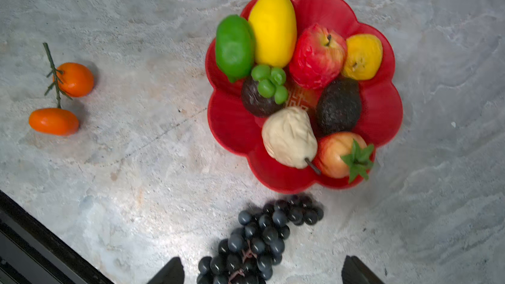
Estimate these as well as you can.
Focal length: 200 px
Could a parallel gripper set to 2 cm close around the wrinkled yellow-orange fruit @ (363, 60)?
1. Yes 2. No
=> 2
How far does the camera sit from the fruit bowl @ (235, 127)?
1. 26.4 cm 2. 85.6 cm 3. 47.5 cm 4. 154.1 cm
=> 1
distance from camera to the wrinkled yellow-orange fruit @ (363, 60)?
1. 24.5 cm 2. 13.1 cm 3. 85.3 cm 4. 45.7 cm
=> 1
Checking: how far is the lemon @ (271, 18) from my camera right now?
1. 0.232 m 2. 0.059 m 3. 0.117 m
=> 1
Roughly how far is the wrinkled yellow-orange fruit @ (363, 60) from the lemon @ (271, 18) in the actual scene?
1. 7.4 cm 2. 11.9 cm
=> 2
